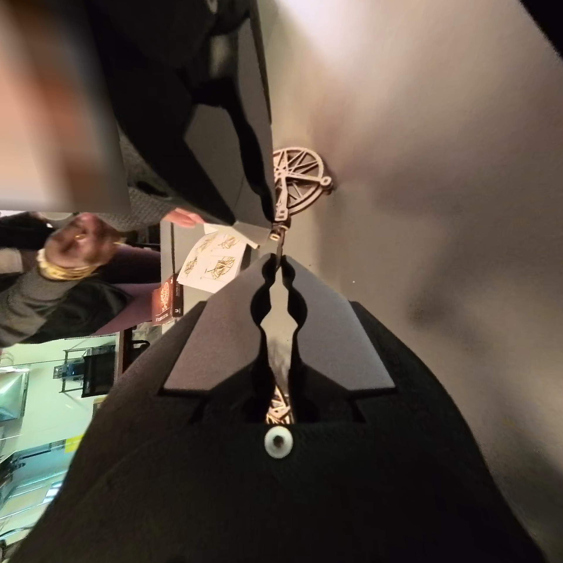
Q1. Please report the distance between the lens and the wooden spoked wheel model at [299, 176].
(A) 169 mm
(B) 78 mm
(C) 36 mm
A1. A

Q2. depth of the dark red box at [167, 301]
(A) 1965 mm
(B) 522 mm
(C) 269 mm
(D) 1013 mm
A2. B

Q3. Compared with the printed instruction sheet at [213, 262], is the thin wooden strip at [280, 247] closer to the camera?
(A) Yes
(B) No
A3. A

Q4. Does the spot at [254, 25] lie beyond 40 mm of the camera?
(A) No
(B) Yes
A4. B

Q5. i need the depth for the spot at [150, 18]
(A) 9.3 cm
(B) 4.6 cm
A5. B

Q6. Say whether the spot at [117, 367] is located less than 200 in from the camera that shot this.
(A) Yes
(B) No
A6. A

